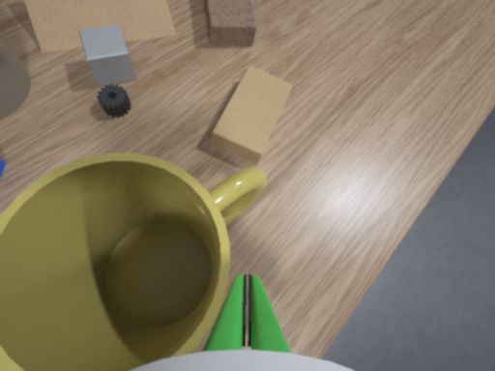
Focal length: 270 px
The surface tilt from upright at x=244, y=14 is 90 degrees.
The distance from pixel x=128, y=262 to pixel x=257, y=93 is 15 centimeters.
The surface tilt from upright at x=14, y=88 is 5 degrees.
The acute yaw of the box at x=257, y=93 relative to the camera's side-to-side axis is 67 degrees.
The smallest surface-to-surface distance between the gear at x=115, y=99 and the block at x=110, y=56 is 1 centimeter.
